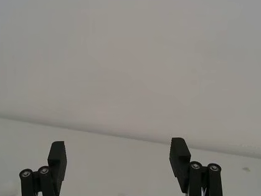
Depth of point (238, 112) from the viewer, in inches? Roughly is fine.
approx. 15 in
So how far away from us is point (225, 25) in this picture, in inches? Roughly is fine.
approx. 13 in
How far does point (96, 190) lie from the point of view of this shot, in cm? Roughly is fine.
approx. 29 cm
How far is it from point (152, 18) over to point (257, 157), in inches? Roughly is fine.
approx. 11 in
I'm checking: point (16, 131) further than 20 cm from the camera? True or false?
true
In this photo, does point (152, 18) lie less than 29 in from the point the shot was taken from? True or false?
true
